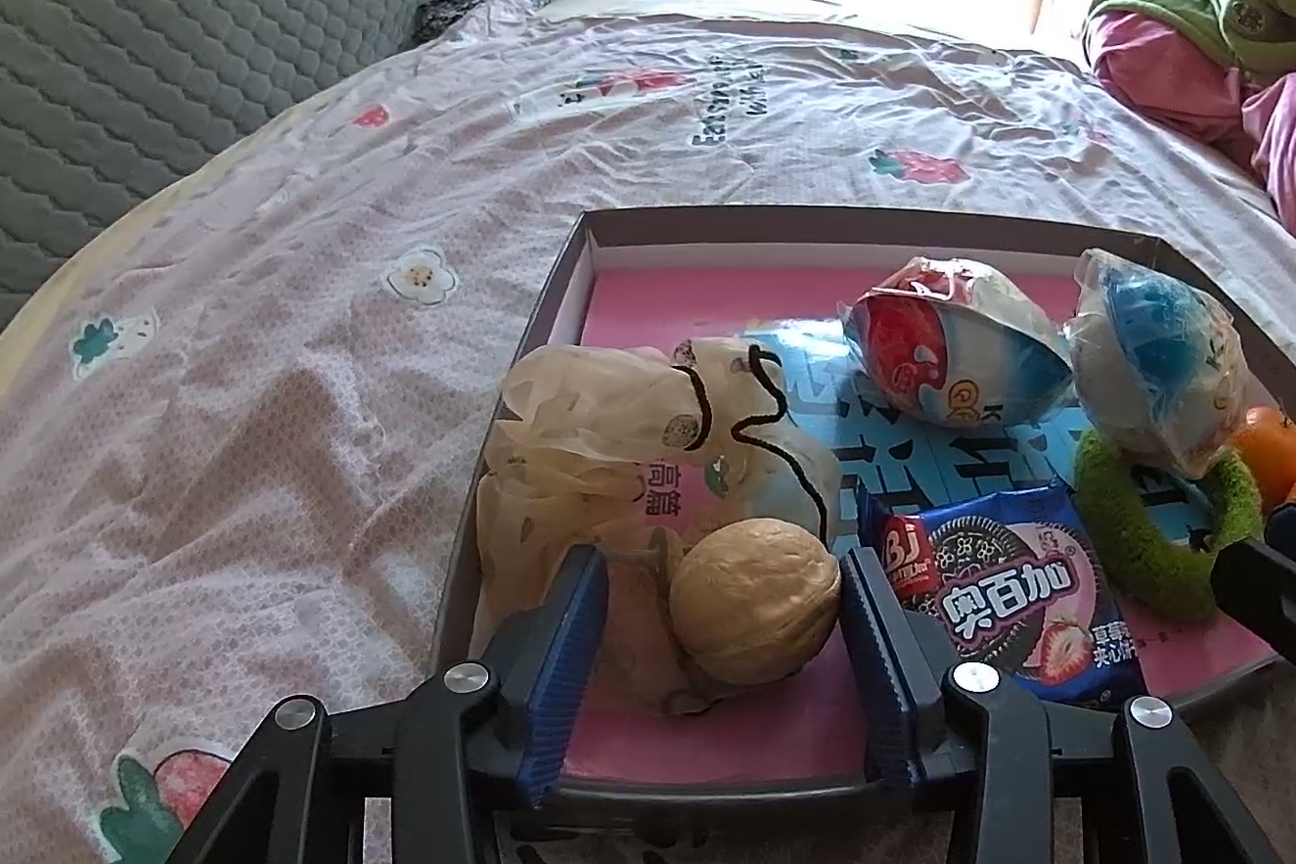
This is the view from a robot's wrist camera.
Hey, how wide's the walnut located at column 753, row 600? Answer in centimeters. ~3.1 cm.
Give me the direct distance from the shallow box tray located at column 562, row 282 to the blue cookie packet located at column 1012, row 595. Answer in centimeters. ~18.0 cm.
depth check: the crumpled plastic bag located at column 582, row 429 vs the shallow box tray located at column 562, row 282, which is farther The shallow box tray.
